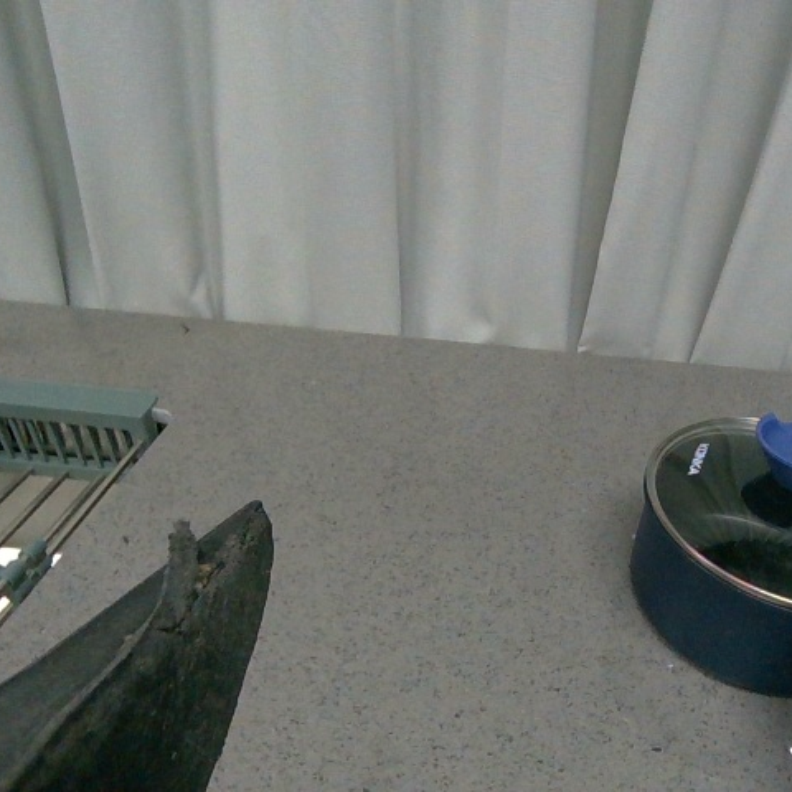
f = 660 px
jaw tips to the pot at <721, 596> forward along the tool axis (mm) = 181
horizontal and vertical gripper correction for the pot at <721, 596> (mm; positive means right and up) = (123, -204)
